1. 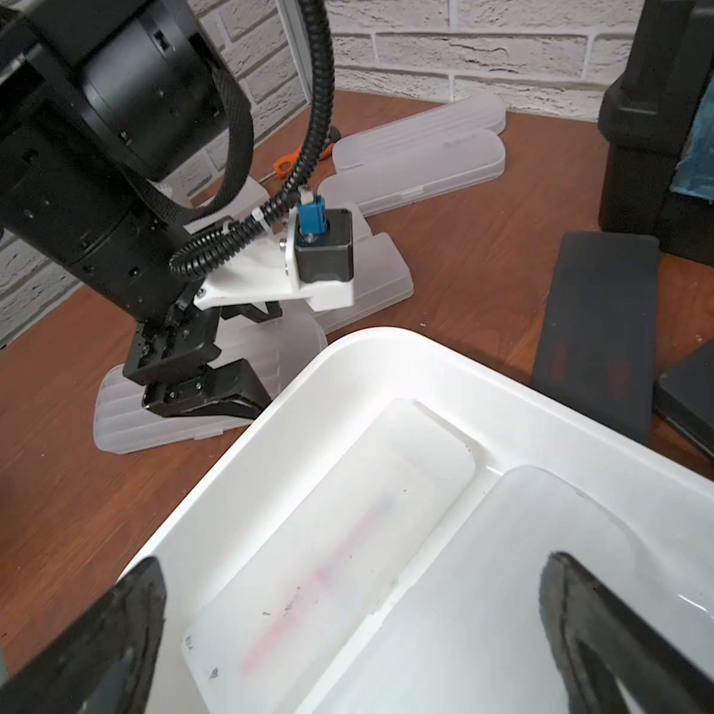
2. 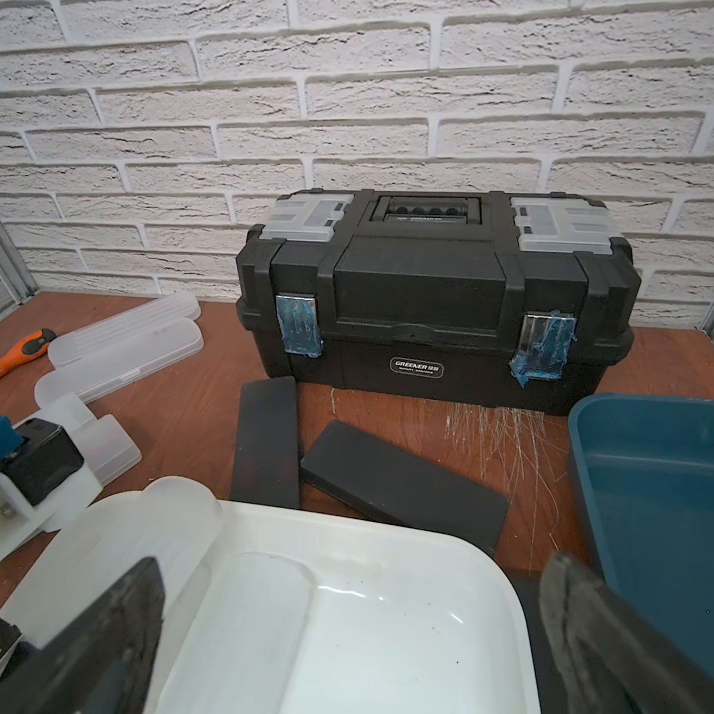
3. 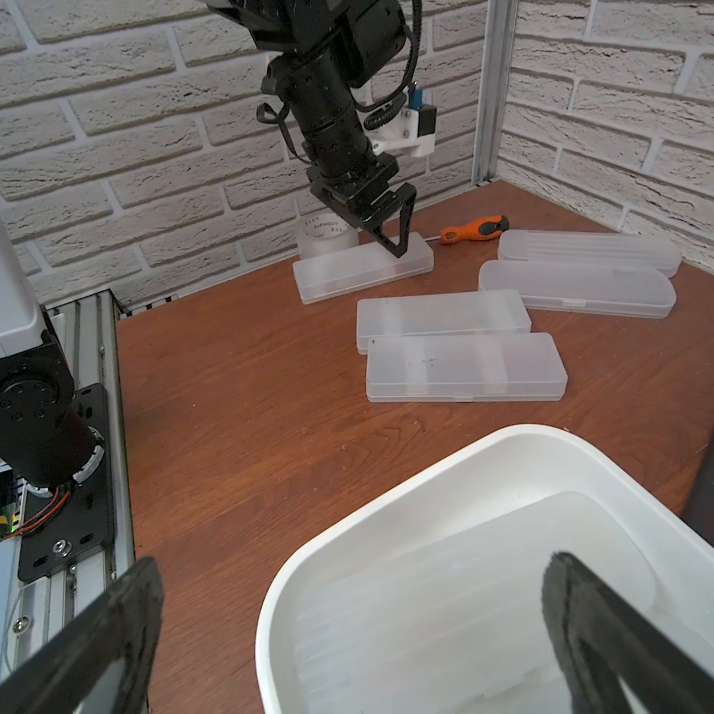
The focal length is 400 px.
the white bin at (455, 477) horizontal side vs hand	right
